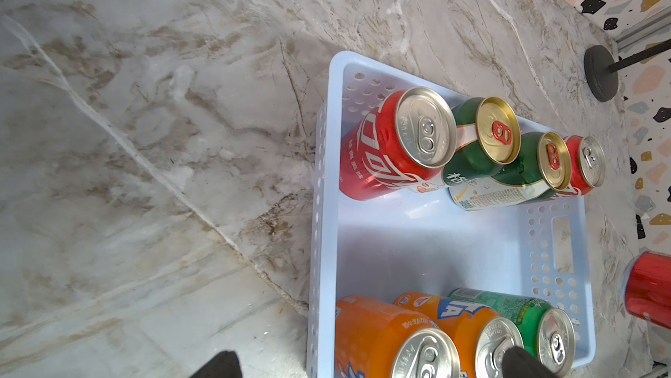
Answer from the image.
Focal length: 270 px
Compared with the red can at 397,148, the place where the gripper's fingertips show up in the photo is lower.
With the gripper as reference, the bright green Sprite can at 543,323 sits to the right.
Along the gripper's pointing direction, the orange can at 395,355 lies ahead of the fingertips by 2 inches.
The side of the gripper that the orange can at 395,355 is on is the right.
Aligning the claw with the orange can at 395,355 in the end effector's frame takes 1 inch to the right and 2 inches down.
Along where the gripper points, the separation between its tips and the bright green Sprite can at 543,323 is 4 inches.
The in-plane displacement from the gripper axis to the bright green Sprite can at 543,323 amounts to 6 inches to the right and 4 inches down.
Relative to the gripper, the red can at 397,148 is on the right.
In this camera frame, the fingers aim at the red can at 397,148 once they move up.
